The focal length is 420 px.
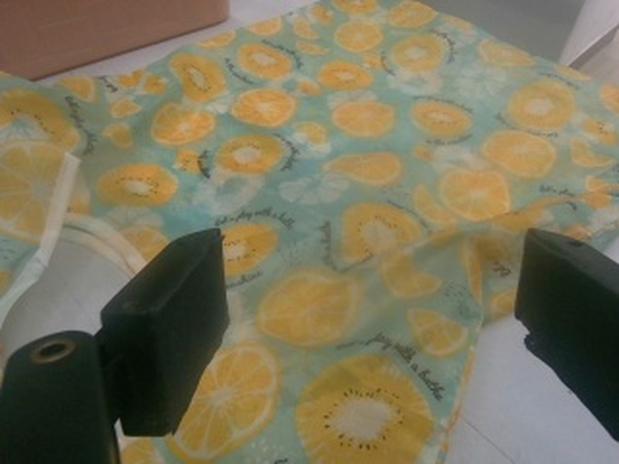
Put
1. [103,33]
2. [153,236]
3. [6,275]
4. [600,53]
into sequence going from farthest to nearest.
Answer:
[600,53] → [103,33] → [153,236] → [6,275]

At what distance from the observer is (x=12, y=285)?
0.651ft

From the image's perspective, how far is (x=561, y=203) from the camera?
22.3 cm

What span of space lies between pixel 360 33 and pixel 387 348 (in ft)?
1.07

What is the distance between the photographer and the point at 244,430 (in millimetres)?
152

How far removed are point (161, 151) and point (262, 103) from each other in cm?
8.7

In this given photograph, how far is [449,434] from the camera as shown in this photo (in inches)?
6.25

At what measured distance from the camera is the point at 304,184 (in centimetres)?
25.9

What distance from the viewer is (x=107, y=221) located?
0.24 m

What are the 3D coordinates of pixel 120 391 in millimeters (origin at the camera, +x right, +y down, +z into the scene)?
(-30, 26, 69)

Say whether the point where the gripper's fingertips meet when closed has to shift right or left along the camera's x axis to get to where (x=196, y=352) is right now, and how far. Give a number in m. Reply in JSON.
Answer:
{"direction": "left", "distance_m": 0.037}

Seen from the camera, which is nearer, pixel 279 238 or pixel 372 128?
pixel 279 238

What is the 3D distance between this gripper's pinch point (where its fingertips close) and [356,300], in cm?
8.3

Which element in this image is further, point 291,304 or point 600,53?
point 600,53

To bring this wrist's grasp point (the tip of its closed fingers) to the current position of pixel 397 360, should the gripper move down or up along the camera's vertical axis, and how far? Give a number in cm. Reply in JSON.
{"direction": "down", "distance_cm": 4.7}

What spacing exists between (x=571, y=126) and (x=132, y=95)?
13.06 inches

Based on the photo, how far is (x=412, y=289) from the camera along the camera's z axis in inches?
7.54

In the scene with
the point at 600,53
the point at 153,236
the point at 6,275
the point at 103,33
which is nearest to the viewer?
the point at 6,275

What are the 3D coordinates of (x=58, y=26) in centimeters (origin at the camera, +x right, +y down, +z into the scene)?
(-19.8, -16.4, 34.4)

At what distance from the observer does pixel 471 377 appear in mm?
183

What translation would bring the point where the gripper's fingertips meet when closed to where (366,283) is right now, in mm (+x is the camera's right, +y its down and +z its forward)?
(11, 18, 84)

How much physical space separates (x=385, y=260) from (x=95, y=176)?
0.19 metres

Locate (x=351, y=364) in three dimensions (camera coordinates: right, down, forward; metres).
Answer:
(0.017, 0.053, 0.169)

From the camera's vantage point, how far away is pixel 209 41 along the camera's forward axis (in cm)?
37.0

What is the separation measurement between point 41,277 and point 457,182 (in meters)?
0.24

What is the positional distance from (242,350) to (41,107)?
200mm
